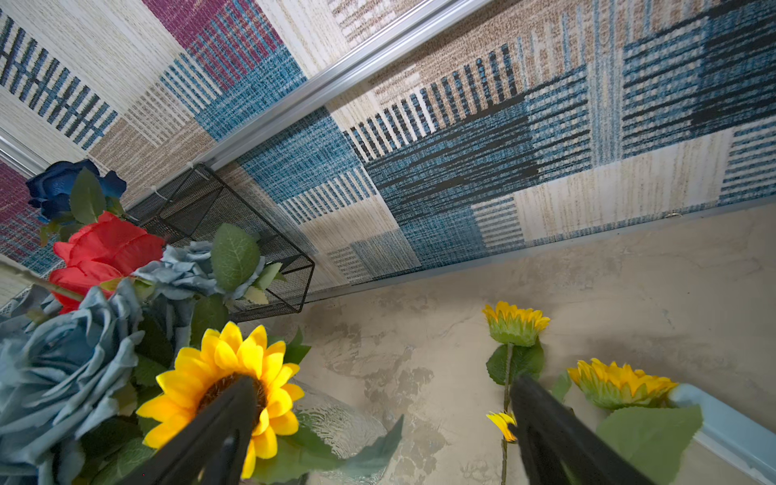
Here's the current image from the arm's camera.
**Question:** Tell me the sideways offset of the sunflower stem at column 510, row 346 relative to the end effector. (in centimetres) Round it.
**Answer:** Right by 18 centimetres.

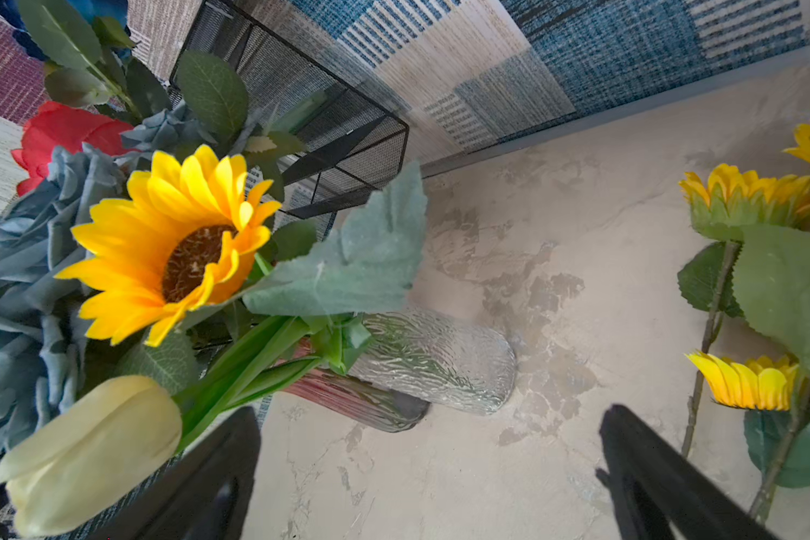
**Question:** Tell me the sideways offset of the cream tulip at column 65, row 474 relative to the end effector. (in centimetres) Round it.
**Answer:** Left by 11 centimetres.

